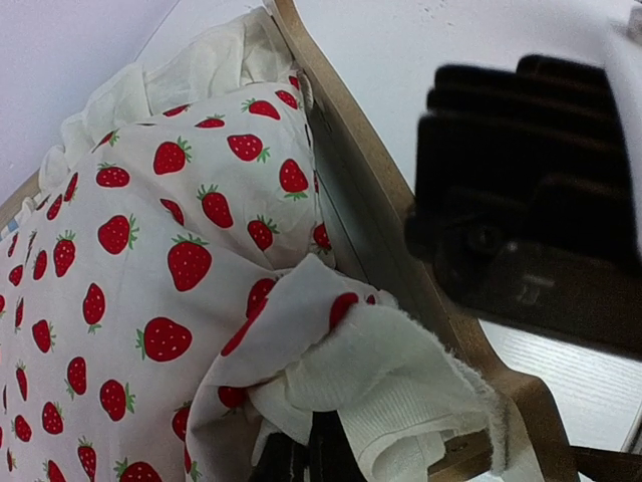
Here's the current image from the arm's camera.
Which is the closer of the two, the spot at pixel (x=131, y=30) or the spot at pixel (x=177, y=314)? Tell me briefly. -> Pretty sure it's the spot at pixel (x=177, y=314).
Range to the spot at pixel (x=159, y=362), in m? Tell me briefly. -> Approximately 0.119 metres.
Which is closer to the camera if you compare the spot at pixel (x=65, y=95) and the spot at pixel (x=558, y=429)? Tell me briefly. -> That's the spot at pixel (x=558, y=429).
